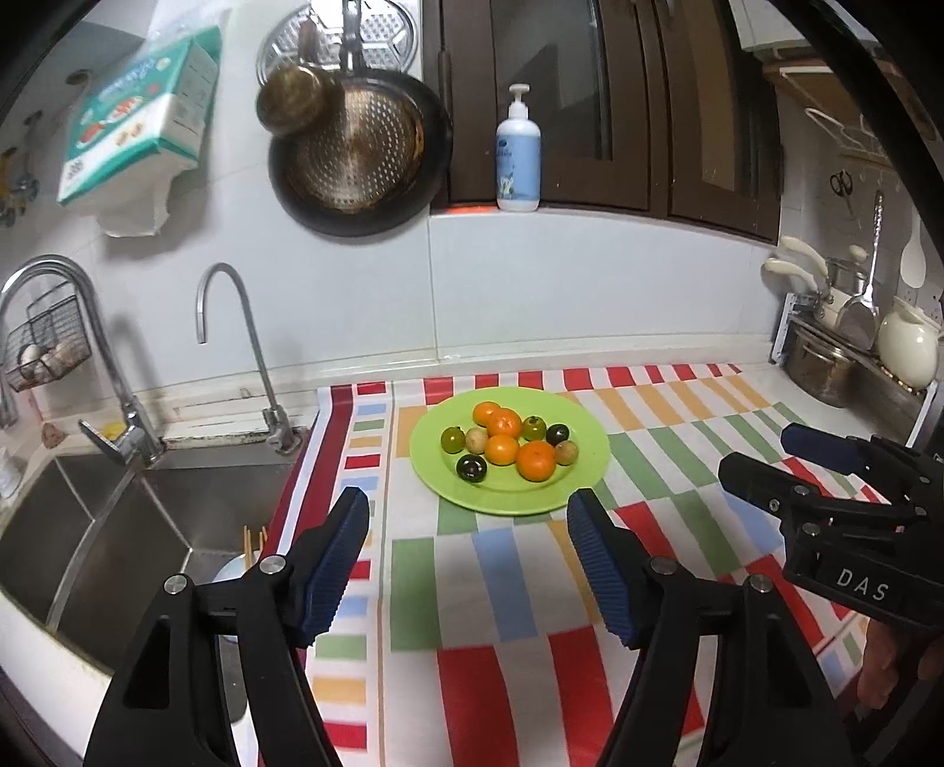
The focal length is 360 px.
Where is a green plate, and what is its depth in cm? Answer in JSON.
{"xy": [506, 494], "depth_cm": 33.3}
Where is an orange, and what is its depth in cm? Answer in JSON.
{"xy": [536, 462], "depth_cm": 34.3}
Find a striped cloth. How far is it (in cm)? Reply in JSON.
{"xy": [466, 648], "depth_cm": 21.3}
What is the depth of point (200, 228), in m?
0.357
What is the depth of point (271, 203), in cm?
36.6
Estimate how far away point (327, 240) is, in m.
0.408
